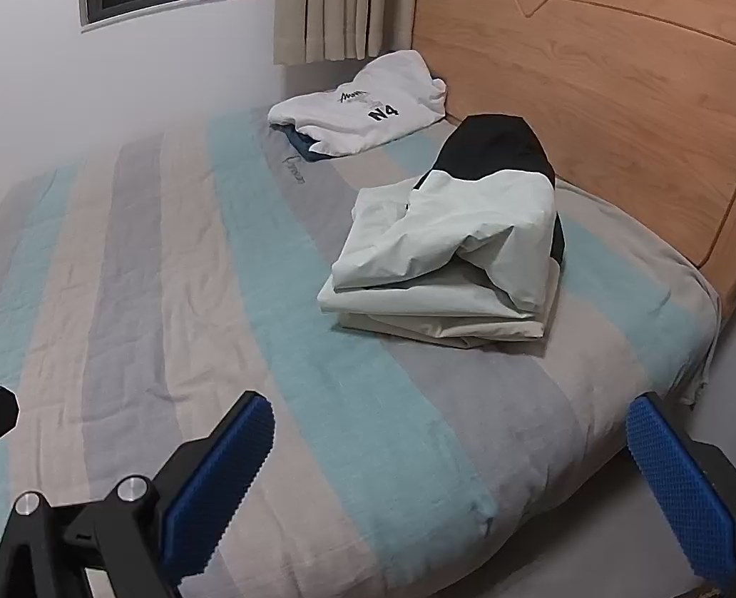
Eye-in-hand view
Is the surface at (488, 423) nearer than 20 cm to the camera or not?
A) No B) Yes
A
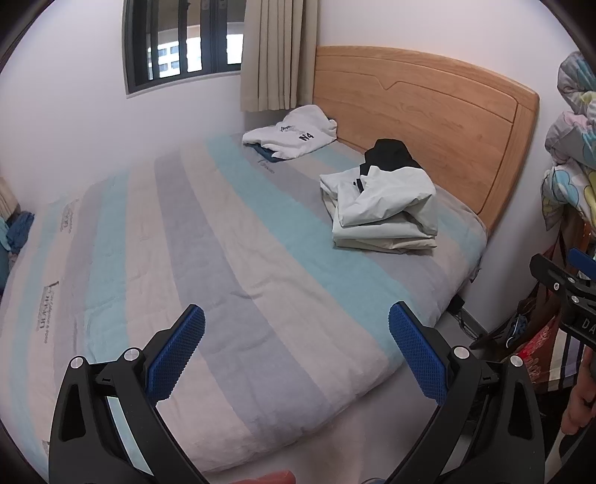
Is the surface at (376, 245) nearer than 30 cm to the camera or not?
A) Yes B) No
B
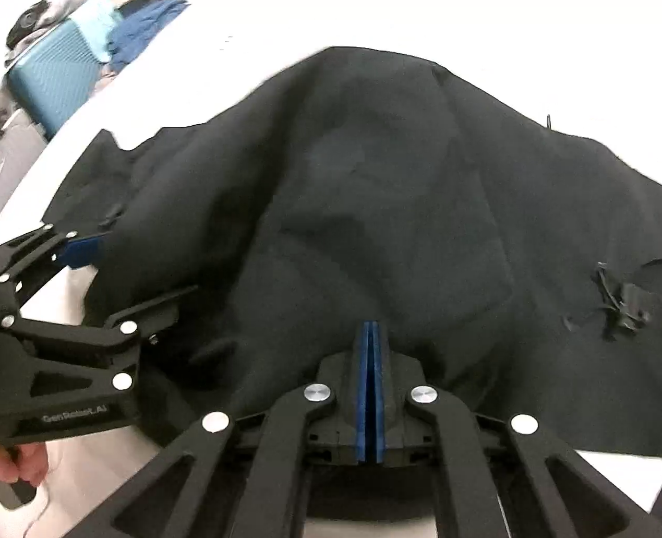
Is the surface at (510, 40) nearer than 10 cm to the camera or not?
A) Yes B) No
B
